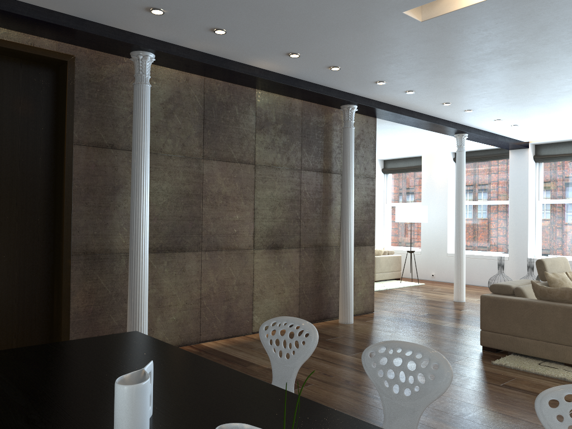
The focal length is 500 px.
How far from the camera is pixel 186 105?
5.26 meters

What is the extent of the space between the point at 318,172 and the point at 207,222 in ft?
6.07

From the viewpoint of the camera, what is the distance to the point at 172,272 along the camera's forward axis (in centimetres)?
514

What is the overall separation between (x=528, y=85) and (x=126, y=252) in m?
4.94

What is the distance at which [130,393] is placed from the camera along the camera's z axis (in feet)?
4.27

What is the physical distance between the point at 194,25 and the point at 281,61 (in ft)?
3.87

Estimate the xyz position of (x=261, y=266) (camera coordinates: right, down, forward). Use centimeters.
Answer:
(-29, 63, 594)

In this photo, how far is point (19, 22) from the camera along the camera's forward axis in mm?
3949

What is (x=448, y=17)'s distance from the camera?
156 inches

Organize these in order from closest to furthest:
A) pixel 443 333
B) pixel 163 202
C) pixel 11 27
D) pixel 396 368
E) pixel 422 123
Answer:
pixel 396 368 < pixel 11 27 < pixel 163 202 < pixel 443 333 < pixel 422 123

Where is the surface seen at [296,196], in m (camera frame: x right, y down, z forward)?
(0.13, -0.23, 6.32)

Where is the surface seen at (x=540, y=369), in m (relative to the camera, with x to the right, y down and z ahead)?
(2.33, 1.42, 4.53)

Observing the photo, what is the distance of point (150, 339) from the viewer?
248 centimetres

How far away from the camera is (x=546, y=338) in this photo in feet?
15.6

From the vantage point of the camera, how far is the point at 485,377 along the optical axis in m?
4.31

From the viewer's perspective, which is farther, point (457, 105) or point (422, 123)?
point (422, 123)

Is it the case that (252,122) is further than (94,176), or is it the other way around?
(252,122)

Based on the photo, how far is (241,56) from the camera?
501 centimetres

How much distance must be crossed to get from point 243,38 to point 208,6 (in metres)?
0.68

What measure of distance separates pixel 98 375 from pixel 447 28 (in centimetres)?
382

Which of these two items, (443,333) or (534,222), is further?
(534,222)

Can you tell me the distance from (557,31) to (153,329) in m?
4.62

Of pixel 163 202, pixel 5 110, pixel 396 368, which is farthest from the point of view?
pixel 163 202
